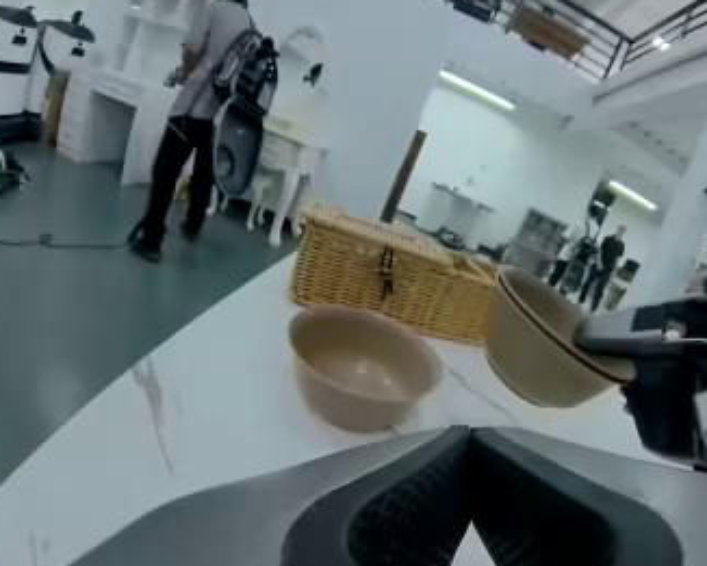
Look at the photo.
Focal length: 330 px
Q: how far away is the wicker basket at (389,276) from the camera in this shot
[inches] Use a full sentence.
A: Relative to the camera, the wicker basket at (389,276) sits at a depth of 14.0in.
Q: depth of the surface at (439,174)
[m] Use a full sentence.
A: Relative to the camera, the surface at (439,174) sits at a depth of 4.902m.
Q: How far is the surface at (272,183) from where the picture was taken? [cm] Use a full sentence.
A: Relative to the camera, the surface at (272,183) sits at a depth of 246.0cm.
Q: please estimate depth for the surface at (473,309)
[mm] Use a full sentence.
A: The surface at (473,309) lies at roughly 383mm from the camera.
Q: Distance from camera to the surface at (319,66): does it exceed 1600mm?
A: yep
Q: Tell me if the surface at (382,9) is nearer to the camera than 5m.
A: yep
